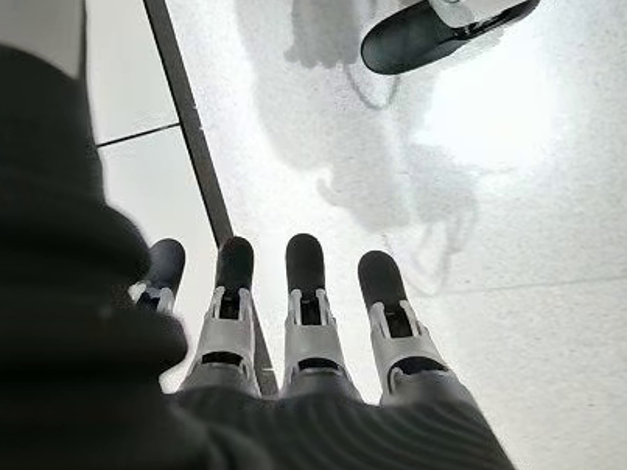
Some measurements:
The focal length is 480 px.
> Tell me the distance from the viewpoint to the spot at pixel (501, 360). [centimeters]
The spot at pixel (501, 360) sits about 65.2cm away.
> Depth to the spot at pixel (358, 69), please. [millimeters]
About 568mm.
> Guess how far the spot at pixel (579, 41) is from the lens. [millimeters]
Depth: 525mm.
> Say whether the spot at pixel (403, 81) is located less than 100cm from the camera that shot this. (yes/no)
Yes.
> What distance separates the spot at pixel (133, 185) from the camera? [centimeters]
44.4cm or so.
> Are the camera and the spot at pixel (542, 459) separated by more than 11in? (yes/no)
Yes.
